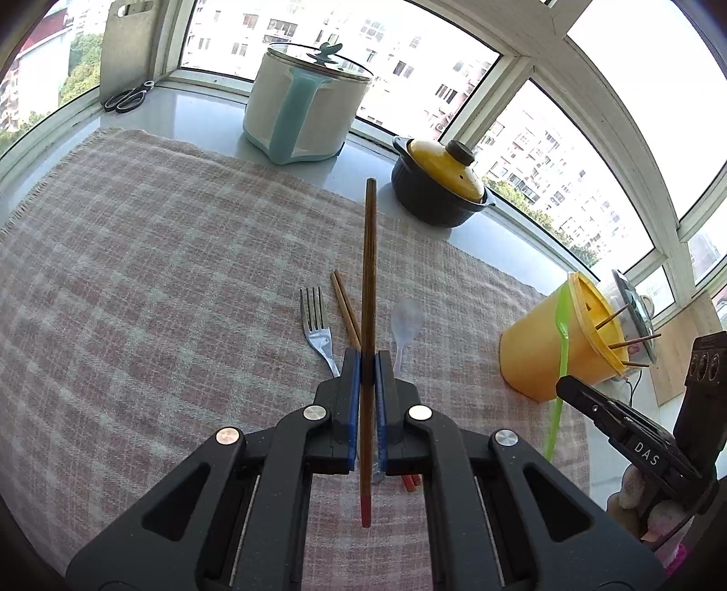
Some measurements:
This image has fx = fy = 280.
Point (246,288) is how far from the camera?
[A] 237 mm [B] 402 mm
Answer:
A
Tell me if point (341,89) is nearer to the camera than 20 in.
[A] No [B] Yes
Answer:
B
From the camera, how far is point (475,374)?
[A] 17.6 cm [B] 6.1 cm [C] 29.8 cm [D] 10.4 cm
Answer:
C
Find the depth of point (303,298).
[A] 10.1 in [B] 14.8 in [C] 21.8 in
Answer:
A
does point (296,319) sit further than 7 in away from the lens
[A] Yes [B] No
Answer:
A
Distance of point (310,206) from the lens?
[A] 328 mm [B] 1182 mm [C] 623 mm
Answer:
A
